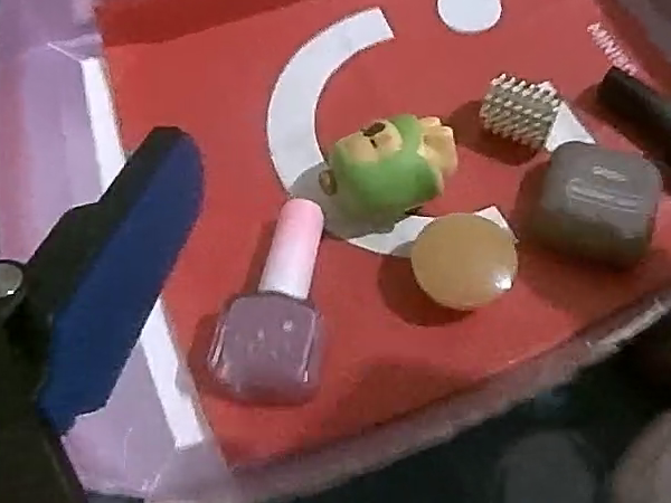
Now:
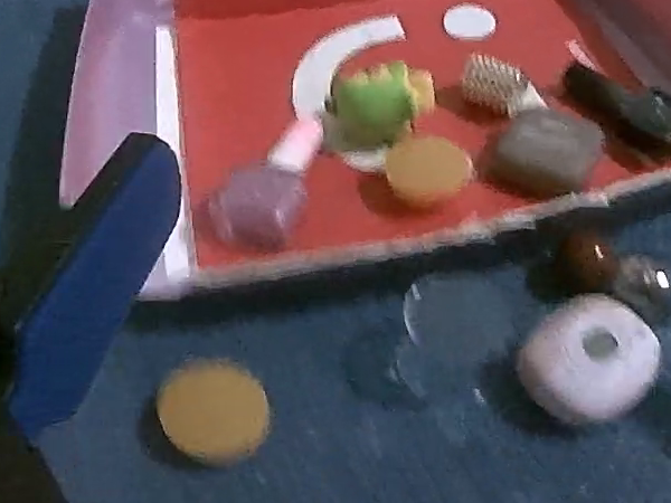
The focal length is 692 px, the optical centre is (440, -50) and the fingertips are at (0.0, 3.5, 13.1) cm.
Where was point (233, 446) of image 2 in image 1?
out of view
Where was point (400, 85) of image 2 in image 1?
[416, 154]
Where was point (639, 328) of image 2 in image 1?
out of view
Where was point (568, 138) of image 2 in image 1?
[625, 191]
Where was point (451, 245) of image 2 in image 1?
[524, 399]
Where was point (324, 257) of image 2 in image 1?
[379, 456]
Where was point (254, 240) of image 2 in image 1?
[274, 399]
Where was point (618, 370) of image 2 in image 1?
out of view
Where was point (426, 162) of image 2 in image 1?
[460, 250]
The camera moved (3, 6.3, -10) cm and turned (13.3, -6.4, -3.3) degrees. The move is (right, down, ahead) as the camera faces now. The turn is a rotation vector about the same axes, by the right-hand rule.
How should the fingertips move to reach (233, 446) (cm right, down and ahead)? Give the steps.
Same point in image 1: out of view, so can't triangulate
Depth by eye ≈ 16.8 cm
Right of the camera ≈ -6.5 cm
Down from the camera ≈ 15.5 cm
Offset = (right, down, depth) - fingertips = (-6.5, 15.5, 16.8) - (0.0, 3.5, 13.1) = (-6.5, 12.0, 3.7) cm
If I closed now, would that point be between the fingertips? no
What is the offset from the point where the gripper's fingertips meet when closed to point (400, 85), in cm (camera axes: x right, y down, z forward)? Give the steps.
Same point in image 1: (416, 154)
Lens distortion: small
Corrected for the turn = (416, 154) rotated by (-13.3, 6.4, 3.3) degrees = (477, 346)
Disparity in y = 346 - 85 = 261 px
Pixels from centre = 346 - (-50) = 396 px
Depth = (focal length * move down - pixels from centre * move ahead) / disparity = (692 * 6.3 - 396 * (-10)) / 261 = (4359.6 - (-3960)) / 261 = 8319.6 / 261 = 31.9 cm
Right of the camera = (x - centre x) * depth / focal length = (400 - 440) * 31.9 / 692 = -1.8 cm
Down from the camera = (y - centre y) * depth / focal length = (85 - (-50)) * 31.9 / 692 = 6.2 cm
Offset = (right, down, depth) - fingertips = (-1.8, 6.2, 31.9) - (0.0, 3.5, 13.1) = (-1.8, 2.7, 18.8) cm
If I closed now, would that point be between the fingertips? no
